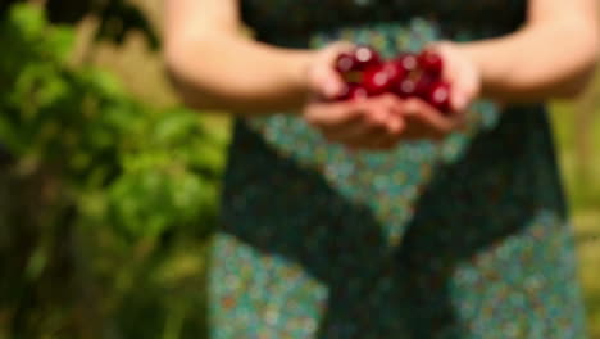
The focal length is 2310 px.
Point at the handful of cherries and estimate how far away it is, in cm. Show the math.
Position in the image: (394, 76)
Edge pixels: (335, 67), (449, 84)
Size in the image = √((449 − 335)² + (84 − 67)²) = 115 px
Actual size ≈ 11.0 cm
Distance from the camera = focal length × actual size / size in the image = 2310 × 11.0 / 115 = 221.0 cm
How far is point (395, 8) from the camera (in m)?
2.438
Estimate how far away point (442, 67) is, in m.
2.220
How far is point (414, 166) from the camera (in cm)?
246.1
